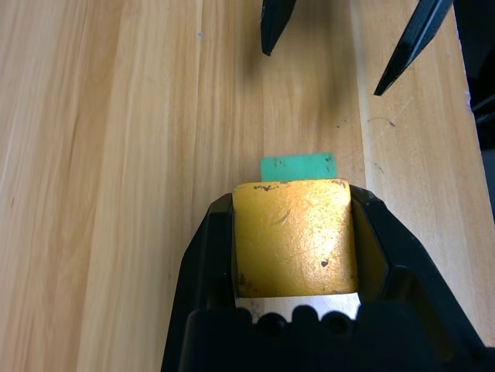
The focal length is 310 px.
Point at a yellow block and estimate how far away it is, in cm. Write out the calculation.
Pixel: (295, 234)
Endpoints: (291, 181), (298, 295)
Span in pixels = √((298 - 291)² + (295 - 181)²) = 114 px
Real span ≈ 4.1 cm
Distance = focal length · real span / span in pixels = 310 · 4.1 / 114 = 11.1 cm
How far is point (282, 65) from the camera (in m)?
0.270
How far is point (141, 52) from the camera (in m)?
0.283
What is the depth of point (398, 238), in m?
0.088
